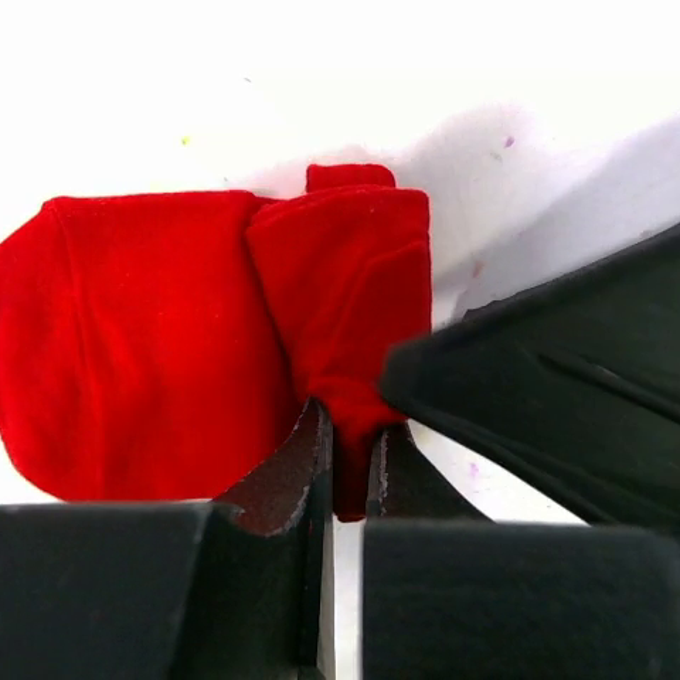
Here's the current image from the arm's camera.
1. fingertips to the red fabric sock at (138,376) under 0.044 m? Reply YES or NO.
NO
